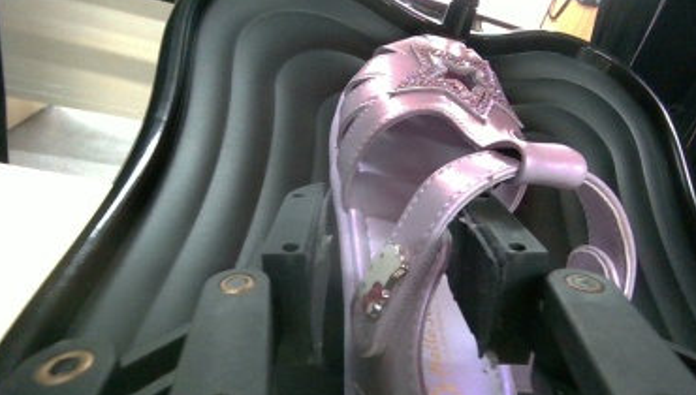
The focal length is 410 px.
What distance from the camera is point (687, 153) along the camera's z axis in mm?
224

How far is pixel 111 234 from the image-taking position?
0.13m

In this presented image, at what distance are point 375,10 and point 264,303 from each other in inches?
7.94

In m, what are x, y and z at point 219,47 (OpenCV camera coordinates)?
(-0.061, -0.071, 0.191)

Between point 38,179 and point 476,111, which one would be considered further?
point 38,179

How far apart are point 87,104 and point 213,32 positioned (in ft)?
4.45

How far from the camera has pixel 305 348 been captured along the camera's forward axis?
0.258 ft

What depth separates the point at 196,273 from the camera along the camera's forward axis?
0.439 feet

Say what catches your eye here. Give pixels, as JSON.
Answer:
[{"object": "glittery lilac sandal", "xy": [439, 155]}]

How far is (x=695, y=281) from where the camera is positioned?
0.19 meters

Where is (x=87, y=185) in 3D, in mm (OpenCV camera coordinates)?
(-239, -11, 373)

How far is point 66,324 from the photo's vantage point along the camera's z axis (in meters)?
0.12

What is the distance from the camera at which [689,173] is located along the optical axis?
215mm

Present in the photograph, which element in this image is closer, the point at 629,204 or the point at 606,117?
the point at 629,204

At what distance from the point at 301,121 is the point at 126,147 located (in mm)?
1774

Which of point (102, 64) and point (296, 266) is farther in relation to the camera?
point (102, 64)

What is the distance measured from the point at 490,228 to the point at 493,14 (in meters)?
1.65

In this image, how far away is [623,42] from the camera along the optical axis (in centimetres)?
124.5
